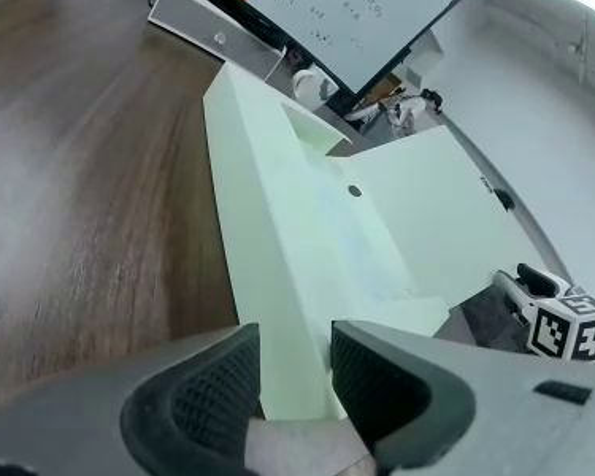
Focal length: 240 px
Weighing the spot at pixel (183, 143) against the spot at pixel (197, 103) for camera distance, the nearer is the spot at pixel (183, 143).
Weighing the spot at pixel (332, 380) against the spot at pixel (156, 192) for camera distance, the nearer is the spot at pixel (332, 380).
Weighing the spot at pixel (211, 75) against the spot at pixel (492, 110) for camera distance, the nearer is the spot at pixel (211, 75).
From where the picture was taken, the spot at pixel (257, 299) is about 139 millimetres away.
